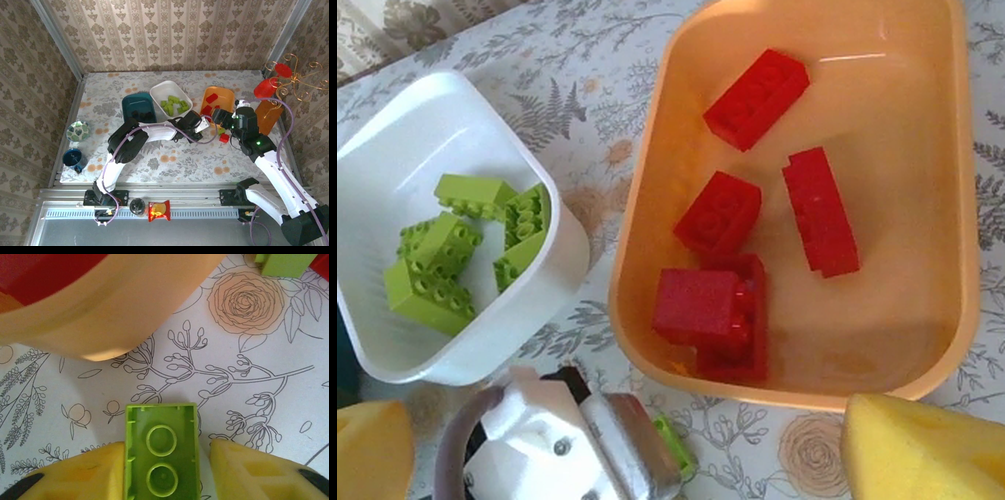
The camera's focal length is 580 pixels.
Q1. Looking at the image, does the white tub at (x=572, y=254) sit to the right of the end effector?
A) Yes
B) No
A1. B

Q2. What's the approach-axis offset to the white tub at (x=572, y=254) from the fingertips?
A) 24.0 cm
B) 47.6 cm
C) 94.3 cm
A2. A

